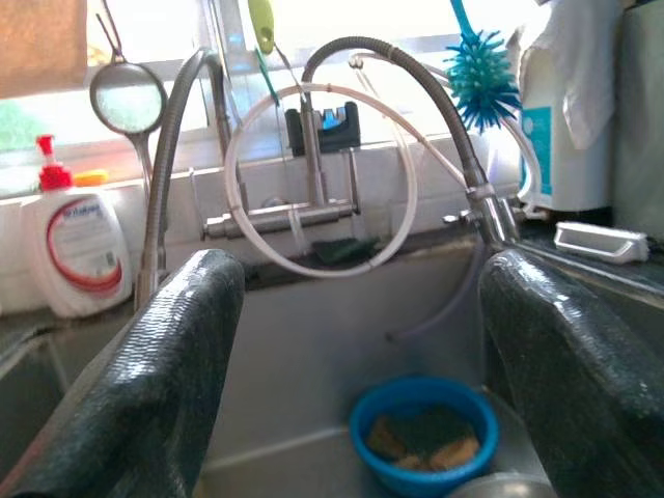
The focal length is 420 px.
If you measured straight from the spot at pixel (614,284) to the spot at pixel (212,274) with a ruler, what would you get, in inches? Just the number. 14.3
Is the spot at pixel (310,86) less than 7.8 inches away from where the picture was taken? no
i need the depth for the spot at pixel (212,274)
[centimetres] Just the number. 8.7
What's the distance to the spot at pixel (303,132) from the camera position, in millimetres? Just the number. 466
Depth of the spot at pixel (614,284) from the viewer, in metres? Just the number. 0.340
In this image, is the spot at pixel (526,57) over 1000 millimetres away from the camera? no
